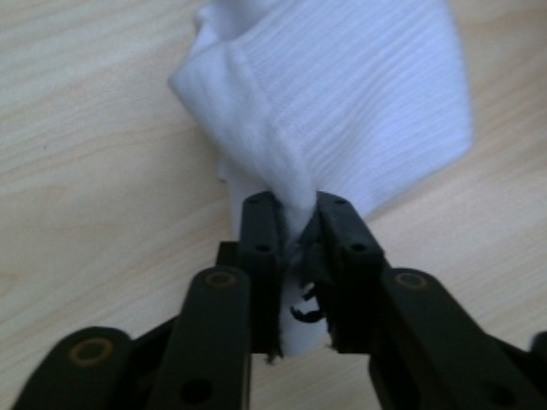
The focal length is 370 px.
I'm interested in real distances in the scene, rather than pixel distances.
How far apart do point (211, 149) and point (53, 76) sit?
6.2 cm

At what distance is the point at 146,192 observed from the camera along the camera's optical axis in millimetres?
137

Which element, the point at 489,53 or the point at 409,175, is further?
the point at 489,53

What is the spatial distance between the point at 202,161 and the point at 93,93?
0.046 m

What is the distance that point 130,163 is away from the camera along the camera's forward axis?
0.445 feet

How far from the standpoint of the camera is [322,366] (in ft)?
0.497

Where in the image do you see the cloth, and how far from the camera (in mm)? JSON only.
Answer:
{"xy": [344, 94], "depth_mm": 91}

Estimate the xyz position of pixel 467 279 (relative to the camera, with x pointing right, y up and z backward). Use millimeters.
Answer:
(82, -31, -158)

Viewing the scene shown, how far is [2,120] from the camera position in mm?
129

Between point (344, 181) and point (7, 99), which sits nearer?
point (344, 181)

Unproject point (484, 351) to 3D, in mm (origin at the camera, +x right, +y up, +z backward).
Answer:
(31, -21, -55)

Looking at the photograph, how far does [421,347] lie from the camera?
56mm

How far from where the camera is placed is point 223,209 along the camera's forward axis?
142 mm

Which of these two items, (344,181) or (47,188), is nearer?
(344,181)

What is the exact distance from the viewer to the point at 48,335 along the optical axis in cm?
13.5

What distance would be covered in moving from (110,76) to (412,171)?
0.109m

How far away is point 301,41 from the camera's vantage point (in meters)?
0.088
